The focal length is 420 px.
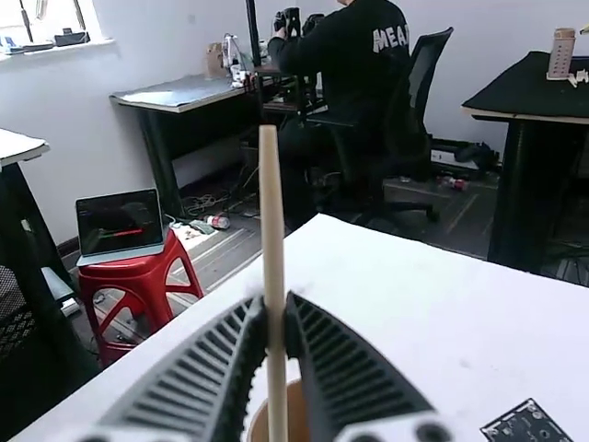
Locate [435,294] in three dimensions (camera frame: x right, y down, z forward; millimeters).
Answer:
(185, 96, 522)

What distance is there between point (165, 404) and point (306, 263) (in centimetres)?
50.4

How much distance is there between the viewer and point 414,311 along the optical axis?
501mm

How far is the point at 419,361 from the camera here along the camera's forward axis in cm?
44.3

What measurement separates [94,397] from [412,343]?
347 mm

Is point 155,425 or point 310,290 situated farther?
point 310,290

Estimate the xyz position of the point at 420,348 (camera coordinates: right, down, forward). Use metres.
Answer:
(0.145, 0.143, 0.457)

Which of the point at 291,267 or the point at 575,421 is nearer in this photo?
the point at 575,421

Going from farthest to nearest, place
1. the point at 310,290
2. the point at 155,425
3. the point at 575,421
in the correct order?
1. the point at 310,290
2. the point at 575,421
3. the point at 155,425

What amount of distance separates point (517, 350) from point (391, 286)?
0.504ft

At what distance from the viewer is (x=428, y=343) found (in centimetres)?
46.2

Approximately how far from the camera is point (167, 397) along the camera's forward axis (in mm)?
90

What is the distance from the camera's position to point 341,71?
139.1 cm

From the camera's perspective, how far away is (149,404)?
0.288ft

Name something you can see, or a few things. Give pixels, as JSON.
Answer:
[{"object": "red stool", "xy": [138, 285]}, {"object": "chopstick", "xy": [270, 213]}]

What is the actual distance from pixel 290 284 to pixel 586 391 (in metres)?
0.334

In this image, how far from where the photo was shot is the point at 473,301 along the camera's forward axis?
1.668 feet

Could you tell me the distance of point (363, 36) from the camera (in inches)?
52.38
